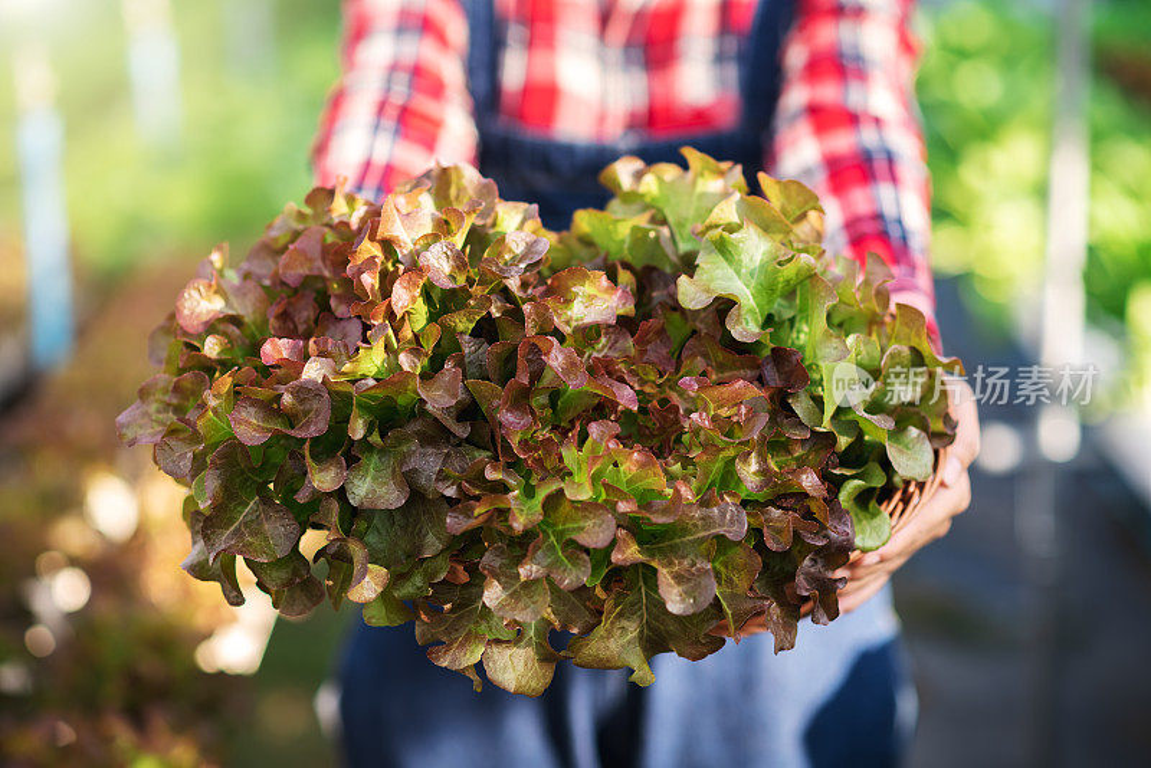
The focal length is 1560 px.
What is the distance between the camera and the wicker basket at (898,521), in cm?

The depth is 104.3 cm.

